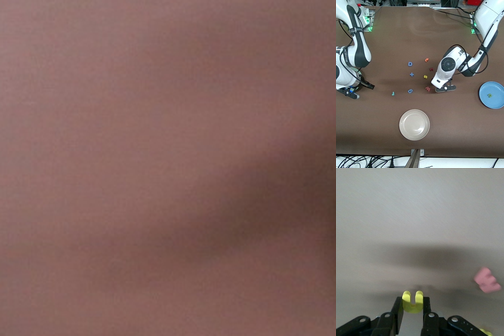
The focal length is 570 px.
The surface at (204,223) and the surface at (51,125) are 8.3 centimetres apart.
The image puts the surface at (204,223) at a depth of 26.8 centimetres.
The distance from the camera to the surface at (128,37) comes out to 24.7 centimetres.
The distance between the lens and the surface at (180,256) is 27.2 centimetres.
